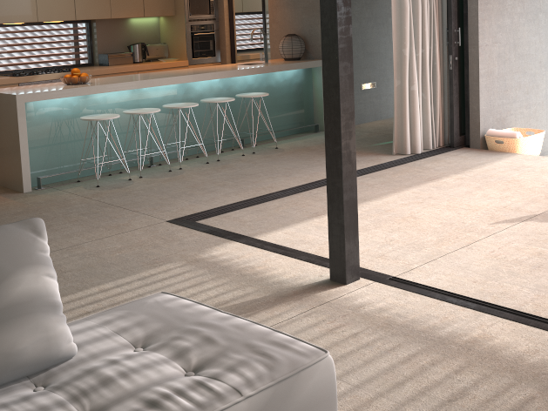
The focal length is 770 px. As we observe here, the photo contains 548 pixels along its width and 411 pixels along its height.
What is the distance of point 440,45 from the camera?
26.6 feet

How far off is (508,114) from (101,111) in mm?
4414

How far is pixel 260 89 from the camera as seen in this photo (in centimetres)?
904

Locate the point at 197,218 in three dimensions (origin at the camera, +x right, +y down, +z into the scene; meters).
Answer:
(-0.58, 0.10, 5.91)

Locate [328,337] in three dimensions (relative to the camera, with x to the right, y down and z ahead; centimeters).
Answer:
(26, 61, 377)

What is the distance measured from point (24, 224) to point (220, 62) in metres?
8.56

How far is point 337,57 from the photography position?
411cm

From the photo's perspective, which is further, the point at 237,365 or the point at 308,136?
the point at 308,136

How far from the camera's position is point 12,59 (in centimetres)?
957

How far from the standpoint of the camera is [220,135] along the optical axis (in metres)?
8.72

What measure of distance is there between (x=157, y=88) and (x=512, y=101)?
3.93 m

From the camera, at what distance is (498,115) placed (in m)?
8.39

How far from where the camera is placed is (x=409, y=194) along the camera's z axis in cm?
645

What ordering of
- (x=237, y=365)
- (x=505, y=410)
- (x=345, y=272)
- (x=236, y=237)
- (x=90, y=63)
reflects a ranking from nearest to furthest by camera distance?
(x=237, y=365), (x=505, y=410), (x=345, y=272), (x=236, y=237), (x=90, y=63)

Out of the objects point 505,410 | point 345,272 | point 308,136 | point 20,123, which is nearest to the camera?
point 505,410

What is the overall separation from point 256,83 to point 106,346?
647 centimetres

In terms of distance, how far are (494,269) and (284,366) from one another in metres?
2.41

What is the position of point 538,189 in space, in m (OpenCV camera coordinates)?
(2.18, -0.14, 6.44)

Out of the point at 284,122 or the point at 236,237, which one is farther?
the point at 284,122

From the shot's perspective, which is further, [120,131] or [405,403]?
[120,131]

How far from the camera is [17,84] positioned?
8.88m

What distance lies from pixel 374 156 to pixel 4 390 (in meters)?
5.86

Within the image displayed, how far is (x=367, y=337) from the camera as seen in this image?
3.75 metres
